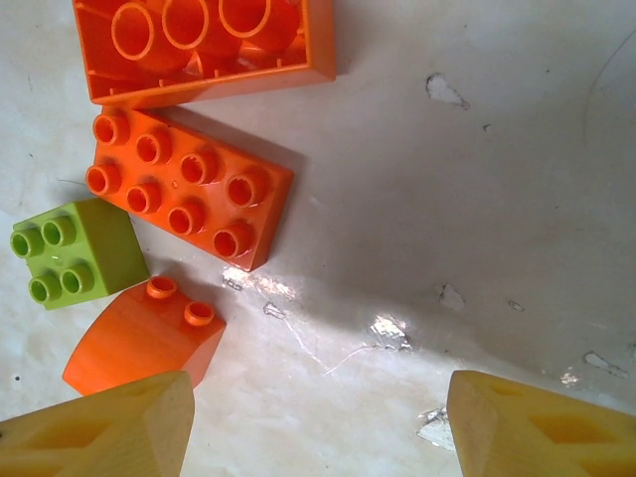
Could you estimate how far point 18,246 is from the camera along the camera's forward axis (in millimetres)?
128

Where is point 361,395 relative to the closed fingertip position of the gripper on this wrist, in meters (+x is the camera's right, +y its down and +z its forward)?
(0.013, 0.013, 0.030)

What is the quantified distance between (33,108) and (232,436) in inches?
5.57

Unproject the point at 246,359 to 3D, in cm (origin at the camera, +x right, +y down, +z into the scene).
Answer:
(-2.5, 4.0, 13.5)

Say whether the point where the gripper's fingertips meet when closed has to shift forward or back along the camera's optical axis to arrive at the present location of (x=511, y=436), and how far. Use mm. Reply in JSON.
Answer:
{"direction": "back", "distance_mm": 28}

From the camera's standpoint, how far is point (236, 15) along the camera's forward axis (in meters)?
0.089

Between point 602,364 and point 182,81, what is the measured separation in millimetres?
135

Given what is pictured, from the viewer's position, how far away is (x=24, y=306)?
0.552 ft

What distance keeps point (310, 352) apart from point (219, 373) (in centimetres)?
3.8

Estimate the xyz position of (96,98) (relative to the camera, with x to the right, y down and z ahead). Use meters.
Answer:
(-0.059, -0.038, 0.102)

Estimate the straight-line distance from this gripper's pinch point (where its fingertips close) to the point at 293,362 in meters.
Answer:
0.037

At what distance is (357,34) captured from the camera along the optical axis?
0.100m

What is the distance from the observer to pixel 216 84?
0.093 metres

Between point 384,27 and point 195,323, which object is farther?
point 195,323

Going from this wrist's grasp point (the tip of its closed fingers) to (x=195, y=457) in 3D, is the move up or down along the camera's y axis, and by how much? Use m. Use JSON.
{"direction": "down", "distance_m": 0.050}

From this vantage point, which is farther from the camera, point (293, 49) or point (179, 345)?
point (179, 345)

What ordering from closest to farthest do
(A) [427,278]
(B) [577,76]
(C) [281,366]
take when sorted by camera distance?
(B) [577,76] < (A) [427,278] < (C) [281,366]

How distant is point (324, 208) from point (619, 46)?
77 millimetres

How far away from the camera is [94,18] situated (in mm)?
101

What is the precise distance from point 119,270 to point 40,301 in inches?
1.11

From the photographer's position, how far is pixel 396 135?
4.04 inches

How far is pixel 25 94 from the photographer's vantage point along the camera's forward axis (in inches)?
5.57

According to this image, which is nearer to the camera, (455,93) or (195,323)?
(455,93)

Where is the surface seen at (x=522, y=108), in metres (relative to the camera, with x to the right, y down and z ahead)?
(0.048, -0.032, 0.092)

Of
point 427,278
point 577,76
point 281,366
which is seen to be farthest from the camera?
point 281,366

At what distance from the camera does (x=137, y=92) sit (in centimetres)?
9.8
